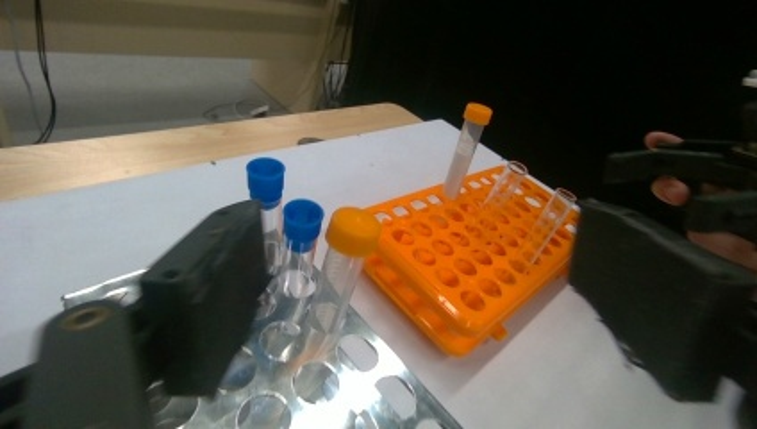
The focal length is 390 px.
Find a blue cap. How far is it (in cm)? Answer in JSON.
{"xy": [266, 168], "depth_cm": 16.9}
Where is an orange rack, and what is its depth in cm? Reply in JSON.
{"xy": [445, 265], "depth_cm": 27.5}
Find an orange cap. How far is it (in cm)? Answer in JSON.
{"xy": [354, 231], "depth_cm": 14.9}
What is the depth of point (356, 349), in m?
0.172
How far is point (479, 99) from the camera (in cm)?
126.1
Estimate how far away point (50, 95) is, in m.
1.239
